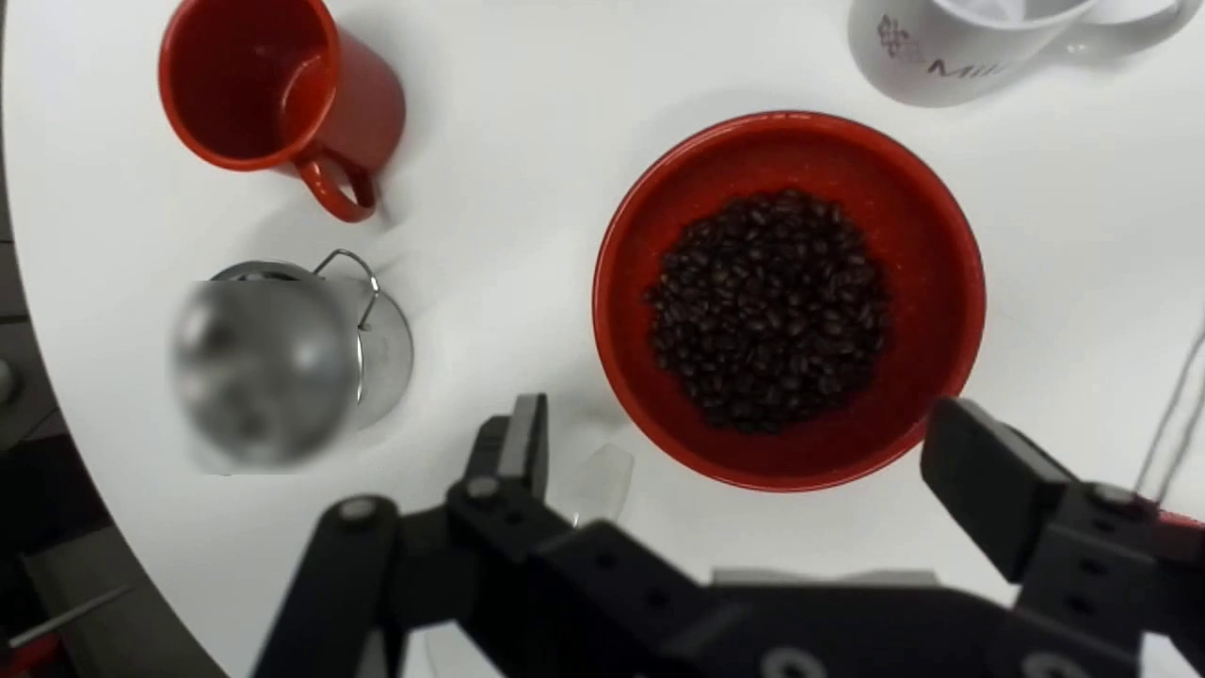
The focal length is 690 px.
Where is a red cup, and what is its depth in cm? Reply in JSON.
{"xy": [278, 90], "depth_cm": 38.9}
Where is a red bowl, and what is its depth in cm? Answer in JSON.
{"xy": [767, 152], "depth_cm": 31.9}
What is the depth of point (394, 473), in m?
0.396
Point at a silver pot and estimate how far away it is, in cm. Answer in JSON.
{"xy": [295, 347], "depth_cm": 32.7}
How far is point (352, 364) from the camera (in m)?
0.322
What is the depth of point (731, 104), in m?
0.355
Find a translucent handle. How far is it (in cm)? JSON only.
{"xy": [1098, 40], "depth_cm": 31.0}
